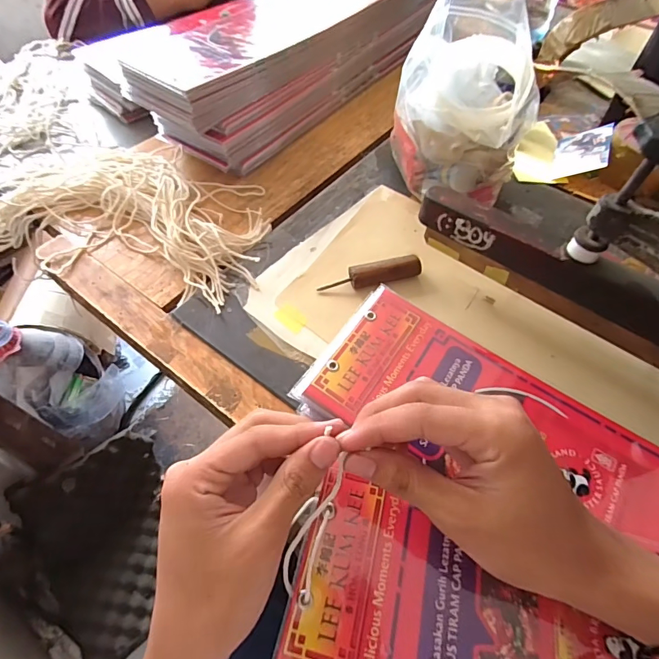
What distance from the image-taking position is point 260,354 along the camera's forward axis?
1.174 ft

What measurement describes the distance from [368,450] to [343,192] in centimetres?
34.0

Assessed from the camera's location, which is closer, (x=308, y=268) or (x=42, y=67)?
(x=308, y=268)

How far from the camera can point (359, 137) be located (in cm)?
54.8

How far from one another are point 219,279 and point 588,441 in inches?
12.18

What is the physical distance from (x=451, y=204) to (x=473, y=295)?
0.090 meters

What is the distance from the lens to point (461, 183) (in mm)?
415

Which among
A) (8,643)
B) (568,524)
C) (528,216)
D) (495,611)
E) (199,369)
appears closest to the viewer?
(568,524)

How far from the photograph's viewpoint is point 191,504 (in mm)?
202

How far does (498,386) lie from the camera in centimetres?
29.8

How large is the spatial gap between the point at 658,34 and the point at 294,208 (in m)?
0.446

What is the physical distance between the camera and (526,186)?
50.4cm

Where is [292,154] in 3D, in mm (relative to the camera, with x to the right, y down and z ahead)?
(-46, -216, 523)

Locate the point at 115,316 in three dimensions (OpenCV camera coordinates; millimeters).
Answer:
(-186, -12, 374)

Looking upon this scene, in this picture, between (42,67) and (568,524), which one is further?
(42,67)

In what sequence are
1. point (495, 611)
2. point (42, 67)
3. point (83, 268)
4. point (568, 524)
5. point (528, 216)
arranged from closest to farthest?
1. point (568, 524)
2. point (495, 611)
3. point (83, 268)
4. point (528, 216)
5. point (42, 67)

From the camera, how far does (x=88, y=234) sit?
43.3 centimetres

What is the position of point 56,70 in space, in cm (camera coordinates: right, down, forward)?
(-43.3, -41.1, 66.7)

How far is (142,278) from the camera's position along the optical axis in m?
0.404

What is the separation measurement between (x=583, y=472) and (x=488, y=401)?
10.7cm

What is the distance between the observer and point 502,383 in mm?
299

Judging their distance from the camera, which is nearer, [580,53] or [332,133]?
[332,133]

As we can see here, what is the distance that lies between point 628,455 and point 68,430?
109.1 cm
